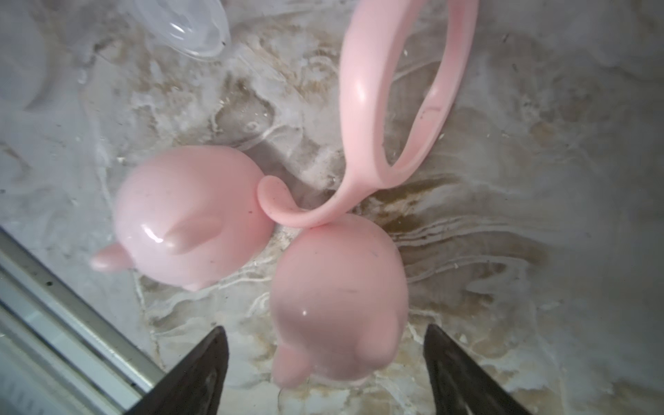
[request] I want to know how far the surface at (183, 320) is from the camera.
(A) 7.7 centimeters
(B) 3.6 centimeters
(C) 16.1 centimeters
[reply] C
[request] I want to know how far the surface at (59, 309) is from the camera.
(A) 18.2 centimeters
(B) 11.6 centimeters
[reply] A
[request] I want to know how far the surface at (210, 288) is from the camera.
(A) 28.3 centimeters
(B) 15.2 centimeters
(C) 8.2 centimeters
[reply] B
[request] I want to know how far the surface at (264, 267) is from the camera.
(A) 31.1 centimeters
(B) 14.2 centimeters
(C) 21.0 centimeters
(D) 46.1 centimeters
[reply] B
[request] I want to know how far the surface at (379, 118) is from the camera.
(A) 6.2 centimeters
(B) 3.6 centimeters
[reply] A
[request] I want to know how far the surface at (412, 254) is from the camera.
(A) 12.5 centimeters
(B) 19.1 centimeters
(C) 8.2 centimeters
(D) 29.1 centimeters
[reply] A
